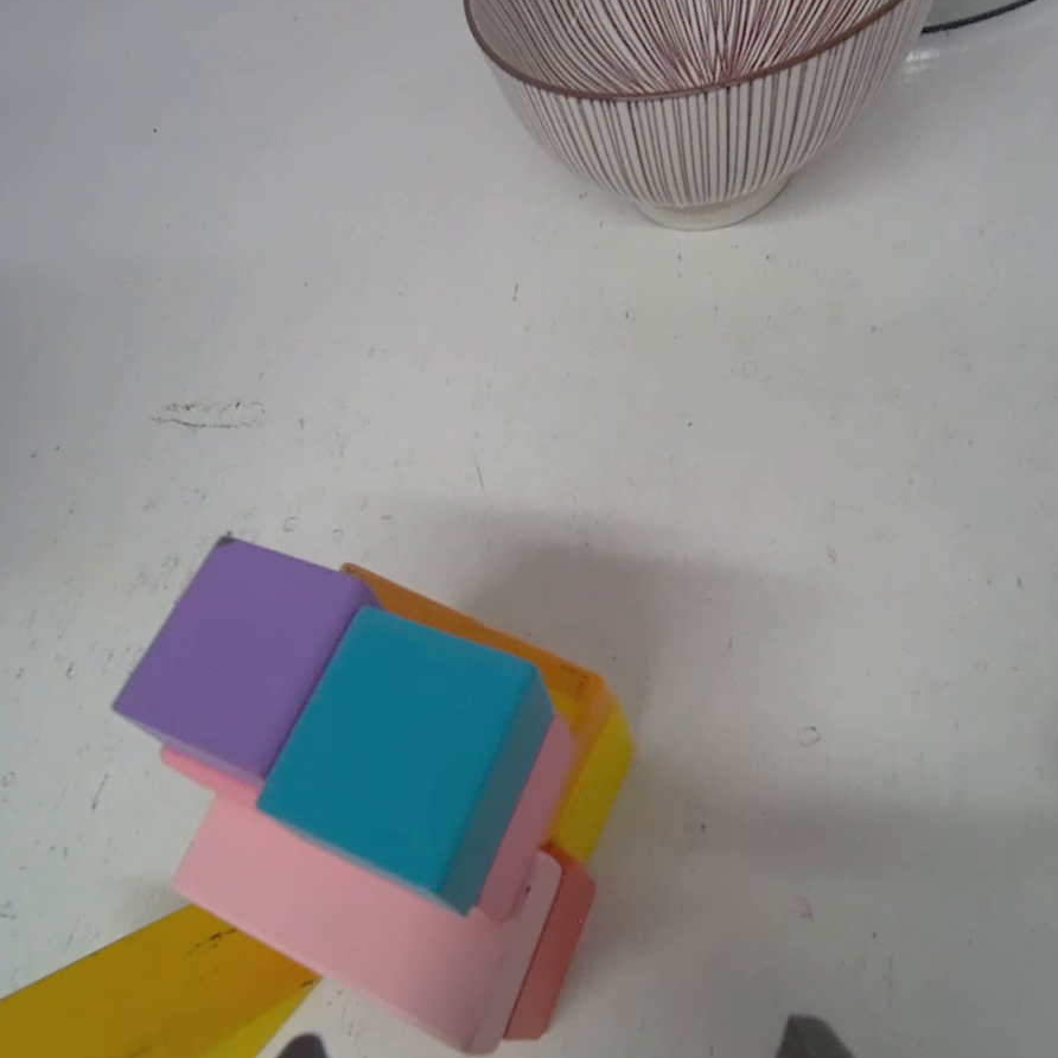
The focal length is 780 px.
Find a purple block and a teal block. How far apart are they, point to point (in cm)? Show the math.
Purple block: pixel (228, 671), depth ≈ 11.1 cm
Teal block: pixel (410, 751), depth ≈ 10.0 cm
Difference across the image ≈ 2.9 cm
Depth difference = 11.1 - 10.0 = 1.1 cm
Total distance = sqrt(difference across the image^2 + depth difference^2) = sqrt(2.9^2 + 1.1^2) = 3.1 cm
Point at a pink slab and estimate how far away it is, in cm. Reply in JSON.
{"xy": [553, 771], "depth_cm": 11.7}
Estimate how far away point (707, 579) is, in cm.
18.2
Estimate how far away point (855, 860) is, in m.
0.152
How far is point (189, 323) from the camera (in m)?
0.261
